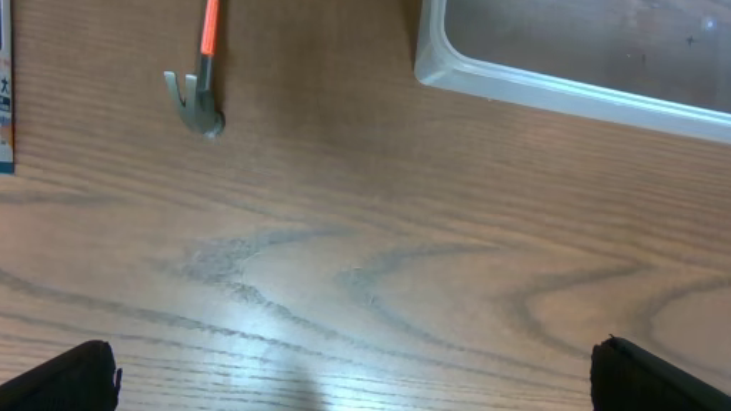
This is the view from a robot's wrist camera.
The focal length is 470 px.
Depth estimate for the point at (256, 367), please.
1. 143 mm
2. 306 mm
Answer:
2.
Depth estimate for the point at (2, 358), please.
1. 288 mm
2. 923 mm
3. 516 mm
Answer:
1.
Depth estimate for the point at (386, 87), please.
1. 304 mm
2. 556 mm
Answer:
1.
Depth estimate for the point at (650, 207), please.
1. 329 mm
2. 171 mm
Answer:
1.
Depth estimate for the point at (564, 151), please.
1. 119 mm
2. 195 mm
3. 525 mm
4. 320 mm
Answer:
4.
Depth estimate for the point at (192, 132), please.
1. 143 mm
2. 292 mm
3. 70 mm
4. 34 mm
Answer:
2.
